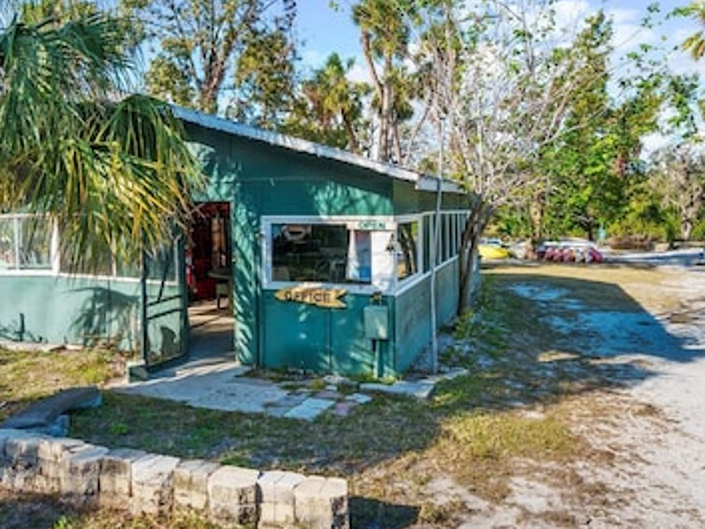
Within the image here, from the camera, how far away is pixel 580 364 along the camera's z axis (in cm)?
928

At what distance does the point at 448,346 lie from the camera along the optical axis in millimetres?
9770

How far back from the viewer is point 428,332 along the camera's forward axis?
979cm

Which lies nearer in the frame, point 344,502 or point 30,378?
point 344,502

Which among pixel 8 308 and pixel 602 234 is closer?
pixel 8 308

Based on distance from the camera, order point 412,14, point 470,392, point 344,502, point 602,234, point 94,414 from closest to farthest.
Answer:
point 344,502 < point 94,414 < point 470,392 < point 412,14 < point 602,234

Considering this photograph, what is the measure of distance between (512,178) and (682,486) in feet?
18.8

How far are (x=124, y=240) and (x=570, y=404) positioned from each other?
5302 millimetres

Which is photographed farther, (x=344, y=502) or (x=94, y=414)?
(x=94, y=414)

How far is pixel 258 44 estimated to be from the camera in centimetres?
1602

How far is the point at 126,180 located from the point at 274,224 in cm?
324

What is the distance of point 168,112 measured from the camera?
18.5ft

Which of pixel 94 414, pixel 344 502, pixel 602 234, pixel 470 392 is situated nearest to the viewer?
pixel 344 502

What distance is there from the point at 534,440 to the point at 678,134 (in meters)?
7.16

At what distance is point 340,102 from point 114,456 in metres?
21.3

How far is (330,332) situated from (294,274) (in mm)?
879

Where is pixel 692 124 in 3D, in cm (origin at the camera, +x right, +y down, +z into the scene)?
(548, -230, 996)

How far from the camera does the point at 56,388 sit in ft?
23.5

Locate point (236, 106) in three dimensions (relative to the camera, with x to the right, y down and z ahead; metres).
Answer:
(-3.41, -4.63, 17.01)

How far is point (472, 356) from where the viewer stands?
30.4ft

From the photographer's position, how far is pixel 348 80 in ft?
81.9

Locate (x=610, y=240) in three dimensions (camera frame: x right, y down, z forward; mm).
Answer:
(15907, -1613, 38326)

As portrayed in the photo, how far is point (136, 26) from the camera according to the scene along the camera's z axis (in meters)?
5.88
